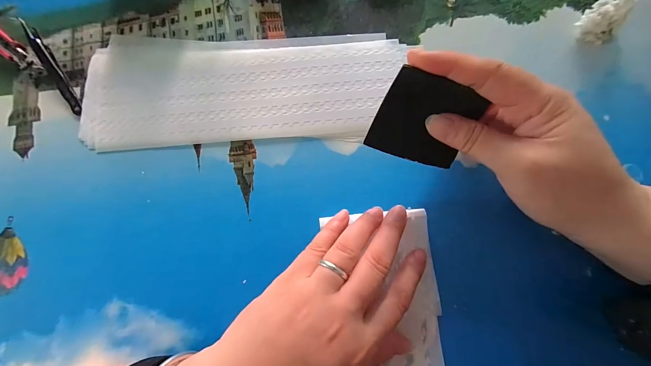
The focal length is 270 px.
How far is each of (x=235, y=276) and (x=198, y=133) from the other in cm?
12.5

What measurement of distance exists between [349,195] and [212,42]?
19.0cm

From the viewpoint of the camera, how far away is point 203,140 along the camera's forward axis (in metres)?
0.237

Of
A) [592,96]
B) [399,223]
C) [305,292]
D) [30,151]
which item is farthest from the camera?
[30,151]

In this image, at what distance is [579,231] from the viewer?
15.8cm

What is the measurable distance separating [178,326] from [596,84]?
0.387 meters

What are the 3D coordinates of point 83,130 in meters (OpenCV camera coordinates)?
(-0.218, -0.047, 0.247)

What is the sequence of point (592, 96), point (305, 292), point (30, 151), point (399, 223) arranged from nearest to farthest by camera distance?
point (305, 292), point (399, 223), point (592, 96), point (30, 151)

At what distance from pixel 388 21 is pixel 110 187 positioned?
0.283 meters

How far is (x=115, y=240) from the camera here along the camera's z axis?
225 millimetres

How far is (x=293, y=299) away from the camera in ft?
0.517

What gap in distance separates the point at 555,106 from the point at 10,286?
0.418 m

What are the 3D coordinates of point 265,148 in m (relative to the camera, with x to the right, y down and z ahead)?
(-0.051, -0.030, 0.235)

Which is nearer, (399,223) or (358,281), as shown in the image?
(358,281)

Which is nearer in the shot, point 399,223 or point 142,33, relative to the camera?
point 399,223

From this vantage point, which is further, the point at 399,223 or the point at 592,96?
the point at 592,96

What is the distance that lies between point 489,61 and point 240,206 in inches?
7.84

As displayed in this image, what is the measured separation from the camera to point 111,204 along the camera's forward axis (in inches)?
9.17

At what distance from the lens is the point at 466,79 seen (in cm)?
15.9

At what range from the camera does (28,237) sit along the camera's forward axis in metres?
0.231

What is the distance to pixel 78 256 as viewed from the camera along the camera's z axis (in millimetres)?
225

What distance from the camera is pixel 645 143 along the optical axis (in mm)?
212

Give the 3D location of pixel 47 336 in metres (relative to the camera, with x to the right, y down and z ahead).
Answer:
(-0.221, 0.122, 0.218)
